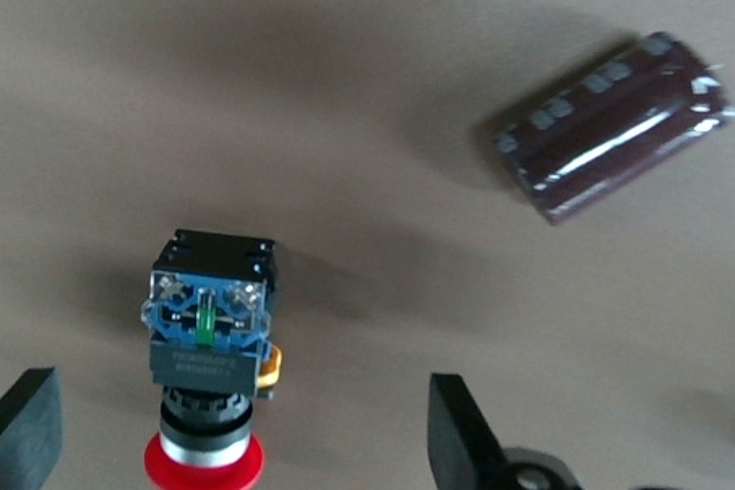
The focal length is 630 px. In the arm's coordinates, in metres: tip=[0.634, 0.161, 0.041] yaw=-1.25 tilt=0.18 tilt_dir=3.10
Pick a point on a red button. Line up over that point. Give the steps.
Red button: pixel (205, 373)
Going straight down, the gripper lands at: (257, 347)
Gap right in the picture ~ -0.015 m
Gap up in the picture ~ -0.009 m
Picture right, in the arm's axes = (cos(yaw), sin(yaw)) = (cos(-1.25), sin(-1.25)) = (0.315, -0.949)
Picture up, in the arm's axes = (-sin(yaw), cos(yaw)) = (0.949, 0.315)
Move = gap right * picture right + gap up * picture up = -0.015 * (0.315, -0.949) + (-0.009) * (0.949, 0.315) = (-0.013, 0.011) m
New position = tip + move = (0.634, 0.161) + (-0.013, 0.011) = (0.621, 0.172) m
Distance to move = sqrt((-0.013)**2 + 0.011**2) = 0.017 m
Lined up before moving (within 0.02 m)? 0.017 < 0.02, so yes
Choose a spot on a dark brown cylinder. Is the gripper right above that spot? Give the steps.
Dark brown cylinder: pixel (612, 125)
Going straight down, the gripper lands at: (257, 347)
Gap right in the picture ~ 0.091 m
Gap up in the picture ~ 0.067 m
Picture right, in the arm's axes = (cos(yaw), sin(yaw)) = (cos(-1.25), sin(-1.25)) = (0.315, -0.949)
Picture up, in the arm's axes = (-sin(yaw), cos(yaw)) = (0.949, 0.315)
Move = gap right * picture right + gap up * picture up = 0.091 * (0.315, -0.949) + 0.067 * (0.949, 0.315) = (0.092, -0.065) m
New position = tip + move = (0.634, 0.161) + (0.092, -0.065) = (0.726, 0.096) m
Distance to move = sqrt(0.092**2 + (-0.065)**2) = 0.113 m
Lined up (within 0.02 m)? 0.113 >= 0.02, so no
